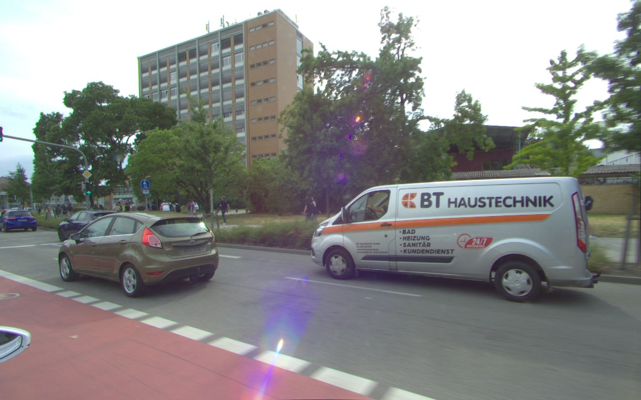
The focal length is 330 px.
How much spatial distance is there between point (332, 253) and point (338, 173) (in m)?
9.93

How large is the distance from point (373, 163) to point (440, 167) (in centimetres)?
367

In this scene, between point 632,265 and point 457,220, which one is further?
point 632,265

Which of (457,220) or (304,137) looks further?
(304,137)

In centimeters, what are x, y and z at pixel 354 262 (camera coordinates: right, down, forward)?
(68, 112, 672)

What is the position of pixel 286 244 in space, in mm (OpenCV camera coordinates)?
(-1247, 1350, 11976)

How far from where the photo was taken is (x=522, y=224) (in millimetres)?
5259

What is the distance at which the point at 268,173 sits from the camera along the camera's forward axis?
90.9 feet

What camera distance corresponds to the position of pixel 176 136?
963 inches

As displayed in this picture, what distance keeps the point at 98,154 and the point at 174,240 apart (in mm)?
53854

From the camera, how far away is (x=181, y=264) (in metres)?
5.49

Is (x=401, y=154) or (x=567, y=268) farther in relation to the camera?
(x=401, y=154)

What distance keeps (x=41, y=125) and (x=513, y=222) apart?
67.3m

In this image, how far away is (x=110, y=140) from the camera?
185ft

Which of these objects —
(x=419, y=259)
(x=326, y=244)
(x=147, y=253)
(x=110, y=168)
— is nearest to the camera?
(x=147, y=253)

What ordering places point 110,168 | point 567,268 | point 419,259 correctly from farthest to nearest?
point 110,168 > point 419,259 > point 567,268

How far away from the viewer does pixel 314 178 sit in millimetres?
17317

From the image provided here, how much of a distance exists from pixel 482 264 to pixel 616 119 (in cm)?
528

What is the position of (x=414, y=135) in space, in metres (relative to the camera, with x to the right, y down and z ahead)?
(6.43, -4.69, 22.53)

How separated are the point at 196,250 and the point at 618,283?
8184 millimetres

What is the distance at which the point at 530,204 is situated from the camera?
5.20 metres

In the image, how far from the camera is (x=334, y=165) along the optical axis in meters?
16.2

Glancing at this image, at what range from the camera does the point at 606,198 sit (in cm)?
2325
